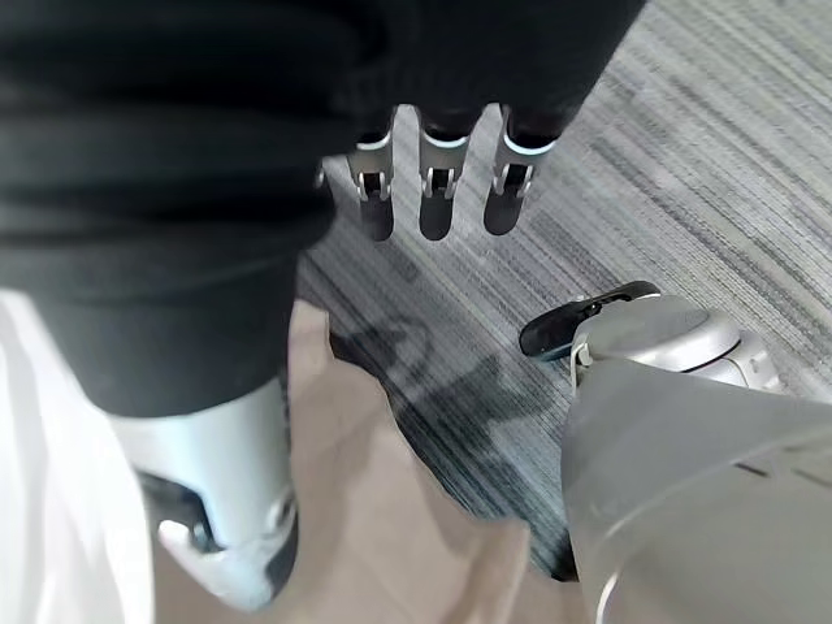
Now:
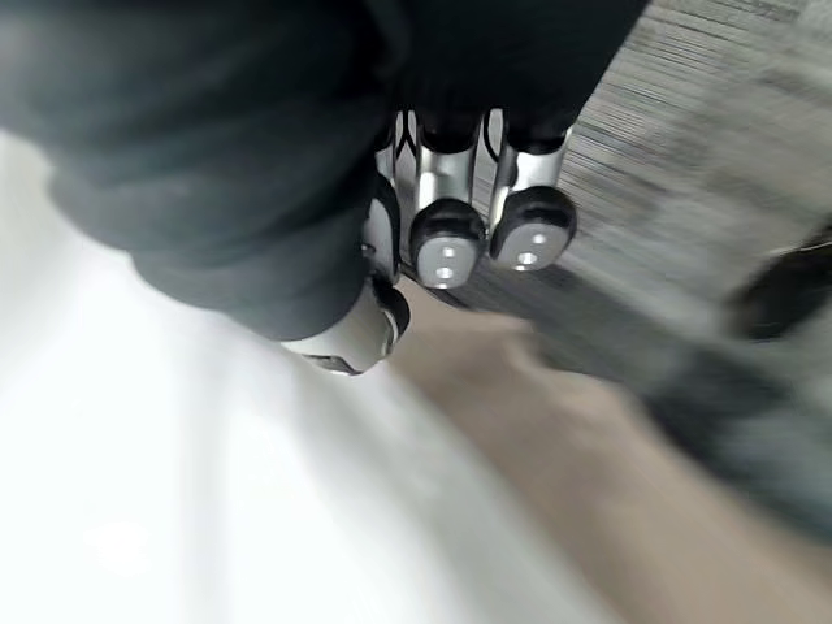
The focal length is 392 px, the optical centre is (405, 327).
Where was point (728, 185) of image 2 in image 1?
[582, 269]
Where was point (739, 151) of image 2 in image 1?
[598, 242]
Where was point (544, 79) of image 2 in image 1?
on the gripper
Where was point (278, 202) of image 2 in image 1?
on the gripper
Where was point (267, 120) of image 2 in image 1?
on the gripper
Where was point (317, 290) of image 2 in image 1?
on the gripper
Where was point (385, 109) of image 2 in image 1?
on the gripper
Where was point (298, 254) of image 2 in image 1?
on the gripper
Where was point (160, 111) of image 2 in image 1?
on the gripper
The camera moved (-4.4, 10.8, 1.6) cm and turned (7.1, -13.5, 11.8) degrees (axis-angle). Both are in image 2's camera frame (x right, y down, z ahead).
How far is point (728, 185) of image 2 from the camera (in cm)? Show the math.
Same point in image 1: (582, 269)
Lens distortion: small
Corrected for the turn = (582, 269) rotated by (-7.1, 13.5, -11.8) degrees = (690, 263)
Disparity in y = 263 - 185 = 78 px
Pixels from centre = 263 - 327 = -64 px
Depth = (focal length * move down - pixels from centre * move ahead) / disparity = (392 * 10.8 - (-64) * 1.6) / 78 = (4233.6 - (-102.4)) / 78 = 4336 / 78 = 55.6 cm
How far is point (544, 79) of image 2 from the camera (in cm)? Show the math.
Same point in image 1: it moves with the camera, so can't triangulate
Depth by eye ≈ 7.4 cm
